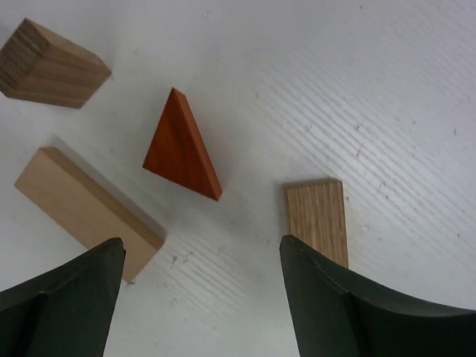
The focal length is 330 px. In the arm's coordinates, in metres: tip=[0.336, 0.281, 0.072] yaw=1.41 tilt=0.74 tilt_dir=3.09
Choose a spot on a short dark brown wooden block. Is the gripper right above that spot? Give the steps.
Short dark brown wooden block: pixel (39, 66)
Where the gripper would land: (212, 222)
Offset right in the picture ~ -0.062 m
Offset up in the picture ~ 0.076 m
Picture right, in the arm's axes = (cos(yaw), sin(yaw)) = (cos(1.41), sin(1.41)) = (0.160, 0.987)
Picture up, in the arm's axes = (-sin(yaw), cos(yaw)) = (-0.987, 0.160)
Move = offset right * picture right + offset up * picture up = -0.062 * (0.160, 0.987) + 0.076 * (-0.987, 0.160) = (-0.085, -0.049) m
Goal = tip + move = (0.336, 0.281) + (-0.085, -0.049) = (0.251, 0.232) m
Length of the move = sqrt((-0.085)**2 + (-0.049)**2) = 0.098 m
Lined up (within 0.02 m)? 0.098 >= 0.02, so no
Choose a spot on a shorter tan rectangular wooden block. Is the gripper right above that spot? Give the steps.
Shorter tan rectangular wooden block: pixel (51, 181)
Where the gripper would land: (212, 222)
Offset right in the picture ~ -0.089 m
Offset up in the picture ~ 0.026 m
Picture right, in the arm's axes = (cos(yaw), sin(yaw)) = (cos(1.41), sin(1.41)) = (0.160, 0.987)
Picture up, in the arm's axes = (-sin(yaw), cos(yaw)) = (-0.987, 0.160)
Move = offset right * picture right + offset up * picture up = -0.089 * (0.160, 0.987) + 0.026 * (-0.987, 0.160) = (-0.040, -0.084) m
Goal = tip + move = (0.336, 0.281) + (-0.040, -0.084) = (0.296, 0.197) m
Length of the move = sqrt((-0.040)**2 + (-0.084)**2) = 0.093 m
Lined up (within 0.02 m)? 0.093 >= 0.02, so no
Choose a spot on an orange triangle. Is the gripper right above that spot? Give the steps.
Orange triangle: pixel (176, 156)
Where the gripper would land: (212, 222)
Offset right in the picture ~ -0.013 m
Offset up in the picture ~ 0.038 m
Picture right, in the arm's axes = (cos(yaw), sin(yaw)) = (cos(1.41), sin(1.41)) = (0.160, 0.987)
Picture up, in the arm's axes = (-sin(yaw), cos(yaw)) = (-0.987, 0.160)
Move = offset right * picture right + offset up * picture up = -0.013 * (0.160, 0.987) + 0.038 * (-0.987, 0.160) = (-0.040, -0.007) m
Goal = tip + move = (0.336, 0.281) + (-0.040, -0.007) = (0.296, 0.274) m
Length of the move = sqrt((-0.040)**2 + (-0.007)**2) = 0.041 m
Lined up (within 0.02 m)? 0.041 >= 0.02, so no
